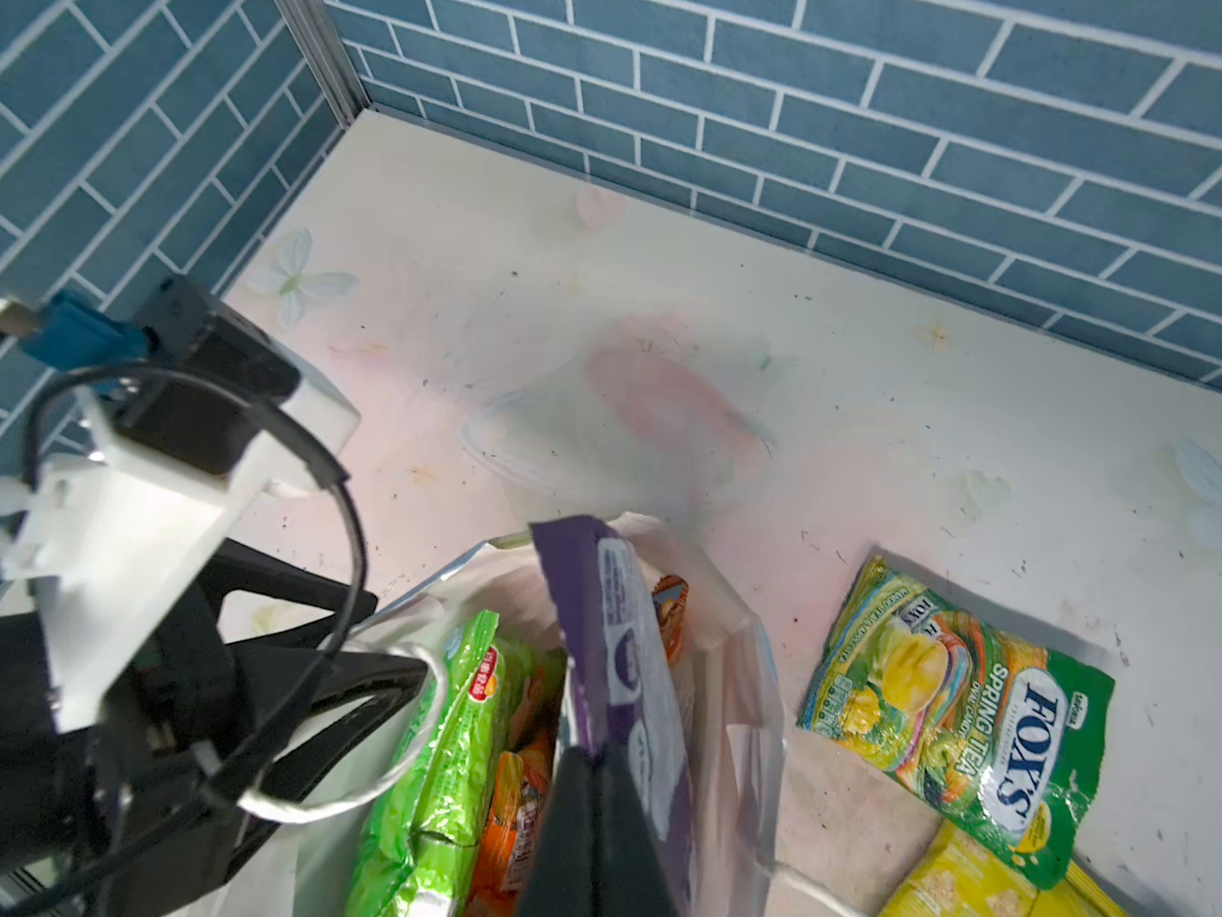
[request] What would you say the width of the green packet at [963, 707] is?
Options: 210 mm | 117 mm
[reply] 117 mm
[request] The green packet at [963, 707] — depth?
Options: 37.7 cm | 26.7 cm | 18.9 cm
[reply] 37.7 cm
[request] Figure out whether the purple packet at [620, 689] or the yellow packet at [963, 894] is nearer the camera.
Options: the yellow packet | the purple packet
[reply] the purple packet
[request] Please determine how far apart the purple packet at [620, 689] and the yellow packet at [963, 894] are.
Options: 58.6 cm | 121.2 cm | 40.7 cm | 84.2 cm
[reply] 40.7 cm
